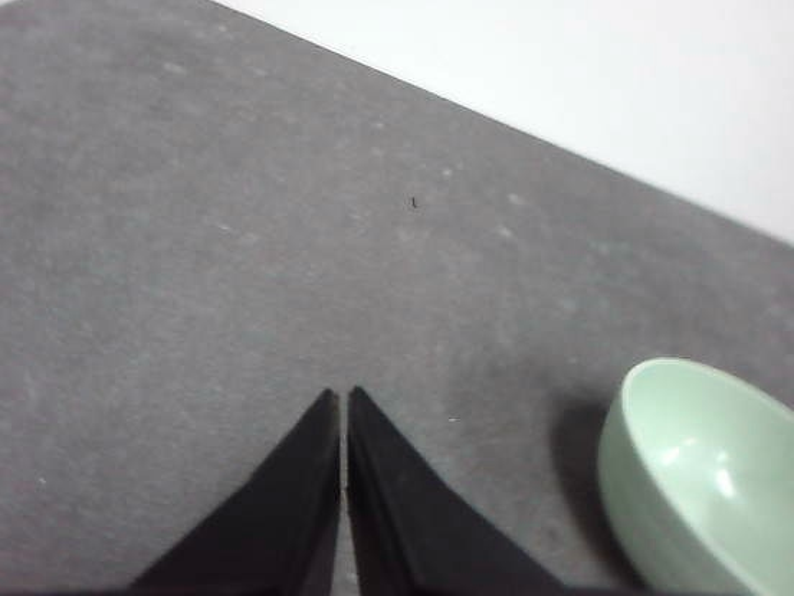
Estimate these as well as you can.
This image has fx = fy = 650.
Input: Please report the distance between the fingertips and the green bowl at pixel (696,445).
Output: The separation between the fingertips and the green bowl measures 27.5cm.
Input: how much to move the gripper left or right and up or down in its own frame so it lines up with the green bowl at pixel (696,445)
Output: To center the green bowl at pixel (696,445) on the tool axis, the gripper moves 17.4cm right and 13.3cm down.
